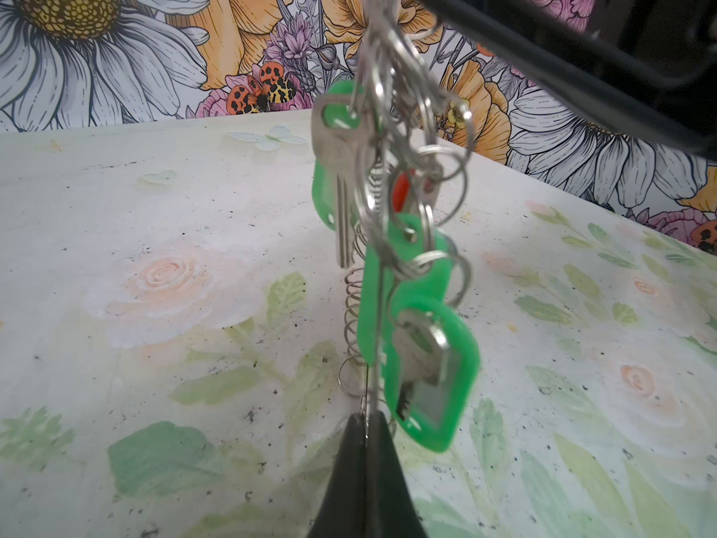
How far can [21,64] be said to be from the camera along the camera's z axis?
36.5 cm

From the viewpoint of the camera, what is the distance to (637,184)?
0.505 metres

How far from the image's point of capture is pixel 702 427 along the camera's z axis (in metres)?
0.205

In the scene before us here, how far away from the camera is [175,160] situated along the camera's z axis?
37.4cm

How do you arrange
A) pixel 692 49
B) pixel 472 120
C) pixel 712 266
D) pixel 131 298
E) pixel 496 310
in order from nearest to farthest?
1. pixel 692 49
2. pixel 131 298
3. pixel 496 310
4. pixel 712 266
5. pixel 472 120

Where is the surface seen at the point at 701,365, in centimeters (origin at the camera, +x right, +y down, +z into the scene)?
(29.0, 7.6, 24.9)

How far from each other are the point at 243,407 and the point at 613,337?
298mm

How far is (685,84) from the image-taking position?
2.47 inches

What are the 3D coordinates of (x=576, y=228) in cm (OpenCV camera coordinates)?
(30.2, -5.3, 40.7)

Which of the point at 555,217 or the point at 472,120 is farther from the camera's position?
the point at 472,120

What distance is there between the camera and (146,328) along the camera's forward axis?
0.655ft

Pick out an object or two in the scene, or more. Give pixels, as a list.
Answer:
- keyring (407, 289)

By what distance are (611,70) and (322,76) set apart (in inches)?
28.16

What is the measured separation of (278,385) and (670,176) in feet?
2.182

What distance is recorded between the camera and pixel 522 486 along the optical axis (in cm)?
16.3

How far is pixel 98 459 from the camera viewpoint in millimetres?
146

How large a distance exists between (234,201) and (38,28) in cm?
32.0

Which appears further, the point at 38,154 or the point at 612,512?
the point at 38,154
